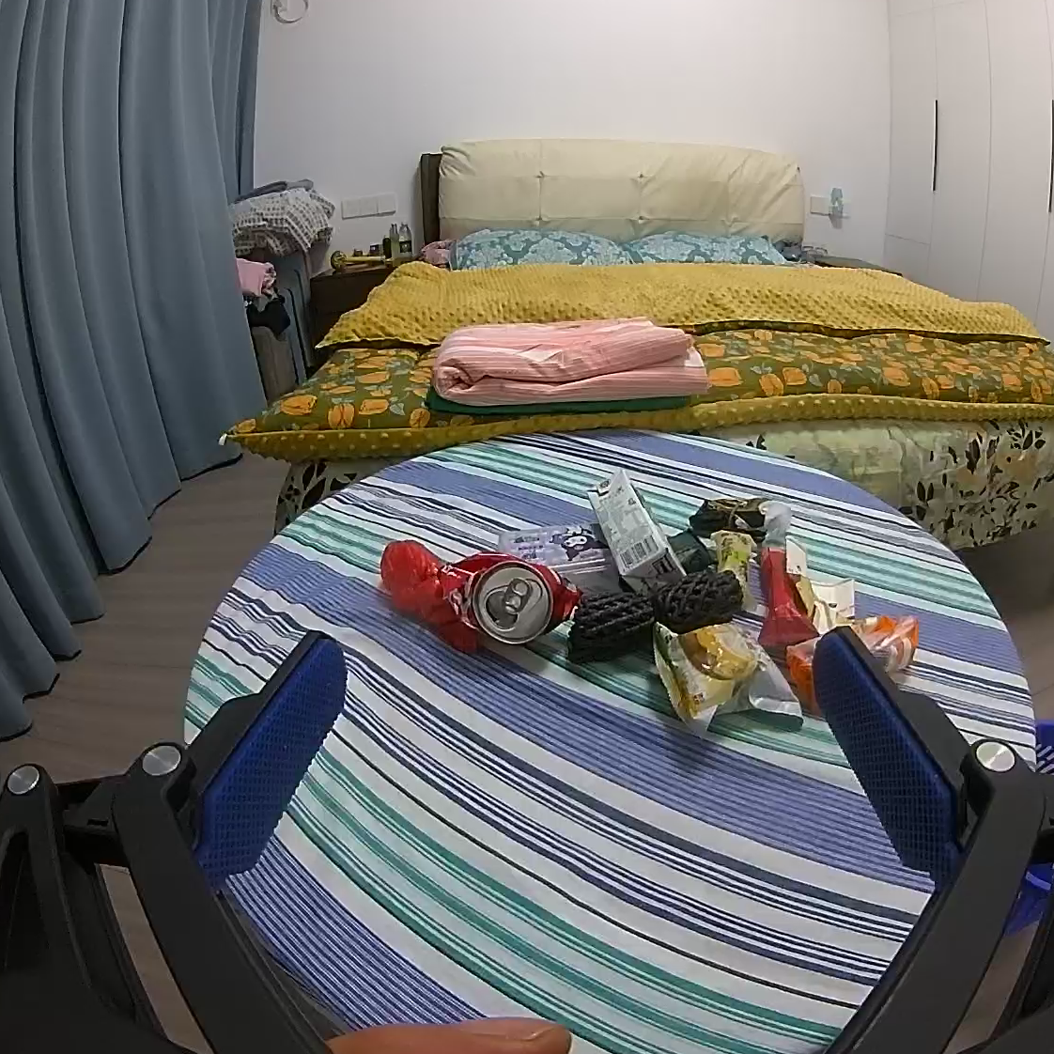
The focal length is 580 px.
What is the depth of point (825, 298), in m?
1.213
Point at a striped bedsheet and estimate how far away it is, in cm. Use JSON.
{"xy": [504, 832], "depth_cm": 27.0}
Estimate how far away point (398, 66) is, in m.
2.046
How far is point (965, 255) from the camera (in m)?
2.112
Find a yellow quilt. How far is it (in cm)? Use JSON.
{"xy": [682, 302], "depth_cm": 115.3}
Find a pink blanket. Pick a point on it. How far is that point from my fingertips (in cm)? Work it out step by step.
Where the fingertips would meet: pixel (577, 630), depth ≈ 13.1 cm
Pink blanket: pixel (619, 358), depth ≈ 70.6 cm
Ahead = object depth − fingertip depth = 70.6 − 13.1 = 57.5 cm
Right of the fingertips ≈ 5.2 cm
Down from the fingertips ≈ -18.6 cm
Total distance = √(ahead² + right² + down²) = √(57.5² + 5.2² + (-18.6)²) = 60.7 cm
